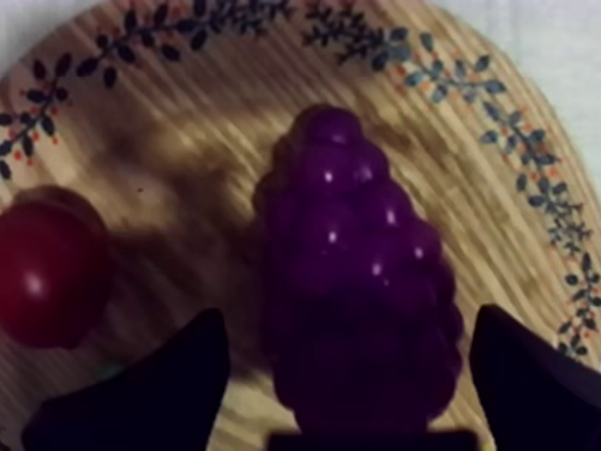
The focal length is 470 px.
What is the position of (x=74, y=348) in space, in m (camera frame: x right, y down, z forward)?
(-0.097, 0.052, 0.176)

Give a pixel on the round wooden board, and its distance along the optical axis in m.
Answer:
(176, 108), 0.161 m

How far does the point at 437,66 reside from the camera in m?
0.162

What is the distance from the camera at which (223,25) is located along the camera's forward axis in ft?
0.507

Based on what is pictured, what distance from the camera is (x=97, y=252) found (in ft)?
0.469

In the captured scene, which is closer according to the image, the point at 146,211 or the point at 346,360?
the point at 346,360

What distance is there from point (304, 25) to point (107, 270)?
11.0 centimetres

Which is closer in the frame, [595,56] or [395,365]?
[395,365]

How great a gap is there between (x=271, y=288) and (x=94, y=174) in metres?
0.082

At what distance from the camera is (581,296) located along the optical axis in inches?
7.32

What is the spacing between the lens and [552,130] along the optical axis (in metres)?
0.169

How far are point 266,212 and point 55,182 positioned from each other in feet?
0.279

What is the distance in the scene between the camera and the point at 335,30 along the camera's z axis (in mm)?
158

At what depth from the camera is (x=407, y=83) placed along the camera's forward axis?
0.164 m

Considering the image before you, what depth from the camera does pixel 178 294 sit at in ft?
0.580

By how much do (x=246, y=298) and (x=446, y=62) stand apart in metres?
0.119

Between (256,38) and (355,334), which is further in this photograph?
(256,38)

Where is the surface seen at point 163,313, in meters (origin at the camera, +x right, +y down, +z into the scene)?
(-0.055, 0.035, 0.178)

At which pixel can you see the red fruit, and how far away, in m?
(38, 270), 0.126 m
